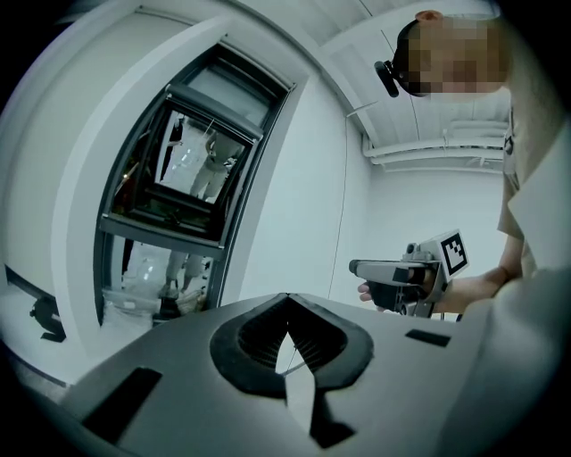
**Question:** What's the camera depth reading for the point at x=175, y=204?
**Answer:** 98.7 centimeters

**Question:** Roughly how much farther back than the point at x=272, y=131 is the point at x=370, y=217?
**Answer:** 76.9 centimeters

**Question:** Compare the point at x=354, y=221 with the point at x=258, y=210: which one is closer to the camera?
**Answer:** the point at x=258, y=210

**Question:** dist the point at x=258, y=210 to the point at x=354, y=221?
**Answer:** 110.1 centimeters

**Question:** Compute the depth of the point at x=234, y=279 in camera coordinates.
**Answer:** 69.4 centimeters

**Question:** Say the depth of the point at x=209, y=278.
**Answer:** 96.0 centimeters

